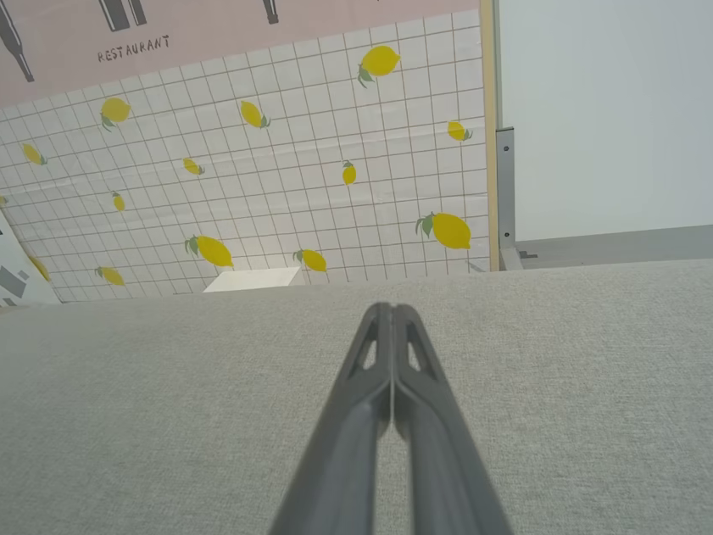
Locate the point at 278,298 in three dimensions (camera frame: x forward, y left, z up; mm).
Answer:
(470, 85, -34)

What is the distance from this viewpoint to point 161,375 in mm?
364

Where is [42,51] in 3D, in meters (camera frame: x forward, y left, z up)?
(0.913, 0.672, 0.464)

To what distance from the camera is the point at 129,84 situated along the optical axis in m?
0.91

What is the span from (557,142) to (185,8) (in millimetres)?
836

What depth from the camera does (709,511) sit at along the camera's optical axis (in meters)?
0.18

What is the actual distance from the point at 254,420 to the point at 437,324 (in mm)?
165

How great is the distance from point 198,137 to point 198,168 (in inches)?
2.79

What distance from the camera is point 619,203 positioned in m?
0.99

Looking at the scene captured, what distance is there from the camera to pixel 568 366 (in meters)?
0.28

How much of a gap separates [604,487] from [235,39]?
2.990 ft

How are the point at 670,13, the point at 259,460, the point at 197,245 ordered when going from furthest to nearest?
the point at 197,245 > the point at 670,13 > the point at 259,460

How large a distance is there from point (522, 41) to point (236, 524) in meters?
1.00

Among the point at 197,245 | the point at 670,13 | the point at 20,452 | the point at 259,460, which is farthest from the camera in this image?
the point at 197,245

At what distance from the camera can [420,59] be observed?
0.78 m

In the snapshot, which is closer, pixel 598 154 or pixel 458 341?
pixel 458 341

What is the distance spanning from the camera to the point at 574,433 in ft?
0.76

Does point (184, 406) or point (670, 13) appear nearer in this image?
point (184, 406)

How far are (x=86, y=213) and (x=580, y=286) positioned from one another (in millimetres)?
1166

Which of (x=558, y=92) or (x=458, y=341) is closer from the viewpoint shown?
(x=458, y=341)

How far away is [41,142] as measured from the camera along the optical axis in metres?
1.03

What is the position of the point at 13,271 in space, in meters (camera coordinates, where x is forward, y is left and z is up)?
(1.275, 1.021, -0.013)

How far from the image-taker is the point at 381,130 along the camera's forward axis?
85.4 cm
